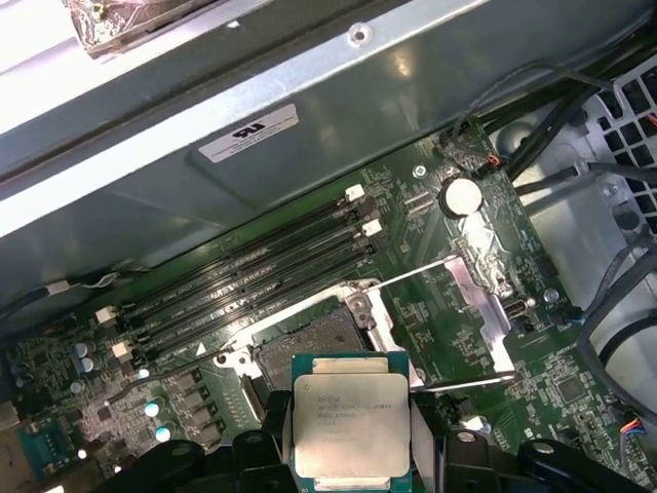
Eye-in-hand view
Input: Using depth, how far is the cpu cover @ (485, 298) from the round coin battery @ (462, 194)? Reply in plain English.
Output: Approximately 5.9 cm.
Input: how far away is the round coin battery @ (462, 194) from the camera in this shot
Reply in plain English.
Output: Maybe 22.4 cm.
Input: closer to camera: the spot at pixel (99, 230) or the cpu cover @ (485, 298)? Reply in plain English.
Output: The spot at pixel (99, 230) is closest.
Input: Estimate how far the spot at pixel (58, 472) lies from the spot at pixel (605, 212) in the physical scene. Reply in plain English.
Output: They're about 34.4 cm apart.
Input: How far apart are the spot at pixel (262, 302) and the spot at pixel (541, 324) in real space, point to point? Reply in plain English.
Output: It comes to 15.6 cm.
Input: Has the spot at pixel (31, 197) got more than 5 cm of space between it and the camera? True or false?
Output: true
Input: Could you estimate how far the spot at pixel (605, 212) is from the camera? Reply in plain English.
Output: That's 24.1 cm.
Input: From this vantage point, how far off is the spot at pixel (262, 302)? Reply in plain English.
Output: The depth is 22.8 cm.
